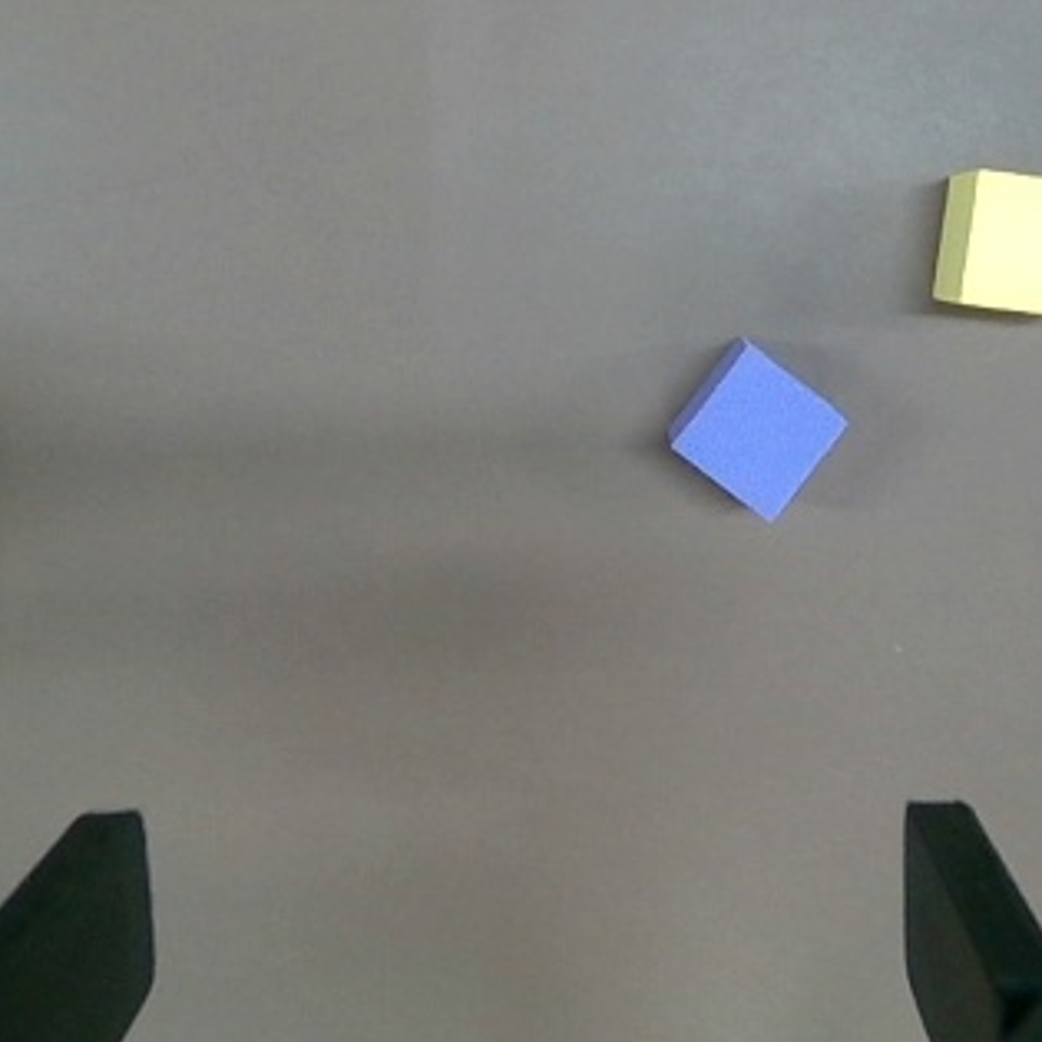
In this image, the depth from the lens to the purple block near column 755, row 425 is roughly 23 inches.
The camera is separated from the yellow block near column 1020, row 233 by 23 inches.
